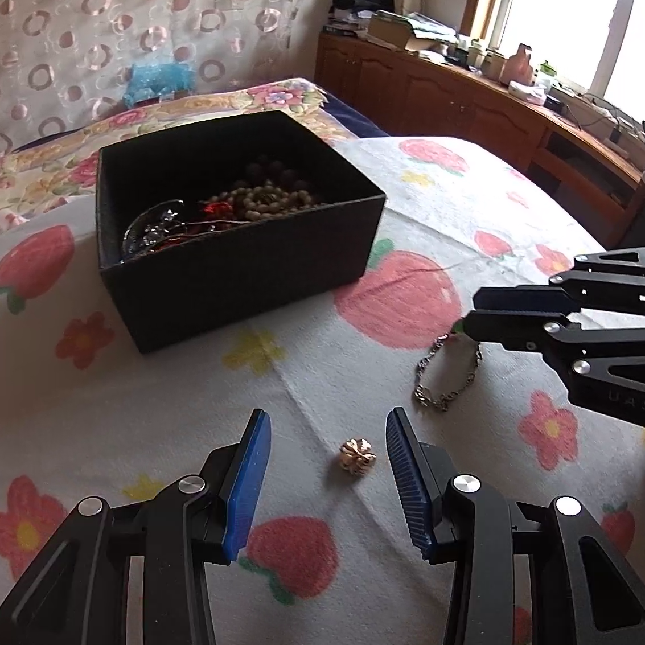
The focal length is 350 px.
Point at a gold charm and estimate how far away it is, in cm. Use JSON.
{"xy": [357, 454], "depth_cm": 13.4}
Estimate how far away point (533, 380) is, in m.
0.17
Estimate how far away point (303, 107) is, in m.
1.07
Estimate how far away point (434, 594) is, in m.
0.10
